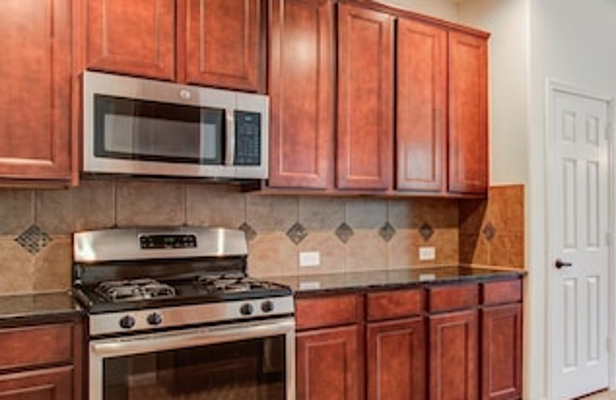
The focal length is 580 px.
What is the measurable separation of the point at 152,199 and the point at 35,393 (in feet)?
3.55

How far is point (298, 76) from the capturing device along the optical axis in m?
3.19

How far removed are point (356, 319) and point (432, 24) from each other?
192cm

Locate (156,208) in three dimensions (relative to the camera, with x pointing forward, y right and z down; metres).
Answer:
(3.15, -0.73, 0.05)

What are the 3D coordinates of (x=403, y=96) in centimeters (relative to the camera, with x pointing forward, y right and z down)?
(349, 59, -63)

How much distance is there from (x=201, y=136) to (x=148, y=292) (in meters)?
0.76

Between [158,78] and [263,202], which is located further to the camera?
[263,202]

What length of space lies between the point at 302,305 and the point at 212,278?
0.49 meters

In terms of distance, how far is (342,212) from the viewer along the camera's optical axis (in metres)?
3.65

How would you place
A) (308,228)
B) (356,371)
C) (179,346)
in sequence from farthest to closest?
(308,228)
(356,371)
(179,346)

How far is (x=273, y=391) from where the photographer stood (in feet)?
8.86

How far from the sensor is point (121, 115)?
274 cm

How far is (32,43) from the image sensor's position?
267cm

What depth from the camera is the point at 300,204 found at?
351 centimetres

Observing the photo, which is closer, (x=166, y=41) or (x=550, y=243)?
(x=166, y=41)

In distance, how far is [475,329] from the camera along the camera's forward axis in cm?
332

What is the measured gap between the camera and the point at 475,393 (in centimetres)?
331

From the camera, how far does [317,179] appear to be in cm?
322

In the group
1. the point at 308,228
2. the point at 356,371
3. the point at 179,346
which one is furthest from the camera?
the point at 308,228

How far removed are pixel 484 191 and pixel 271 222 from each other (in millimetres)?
1448

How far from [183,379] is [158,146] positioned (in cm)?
103

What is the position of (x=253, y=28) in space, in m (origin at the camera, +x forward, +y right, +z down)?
(3.05, -0.25, -0.86)

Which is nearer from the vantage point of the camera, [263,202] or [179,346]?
[179,346]
